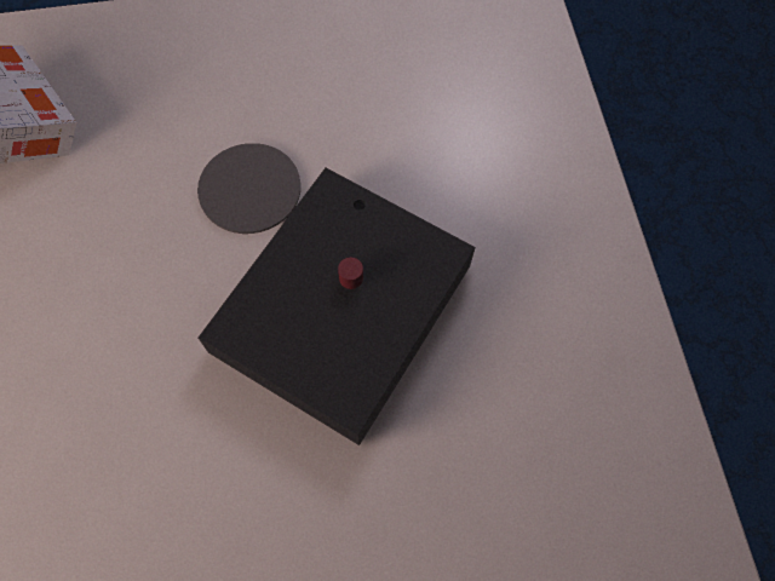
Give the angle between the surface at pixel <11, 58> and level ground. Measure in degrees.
33
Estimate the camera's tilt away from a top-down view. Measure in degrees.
23
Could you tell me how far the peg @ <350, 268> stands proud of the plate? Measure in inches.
0.8
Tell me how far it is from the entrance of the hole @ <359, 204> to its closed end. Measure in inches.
0.2
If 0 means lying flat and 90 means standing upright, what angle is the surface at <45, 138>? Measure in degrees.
90
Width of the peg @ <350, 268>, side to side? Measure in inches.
0.8
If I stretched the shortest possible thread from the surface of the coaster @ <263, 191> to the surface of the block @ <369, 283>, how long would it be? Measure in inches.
0.6
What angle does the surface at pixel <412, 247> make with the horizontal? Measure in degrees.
0
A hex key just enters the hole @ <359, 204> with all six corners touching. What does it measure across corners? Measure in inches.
0.4
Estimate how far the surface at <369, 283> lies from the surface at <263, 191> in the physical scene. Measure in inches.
6.0
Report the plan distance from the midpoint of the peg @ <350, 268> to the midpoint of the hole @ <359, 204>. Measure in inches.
2.8
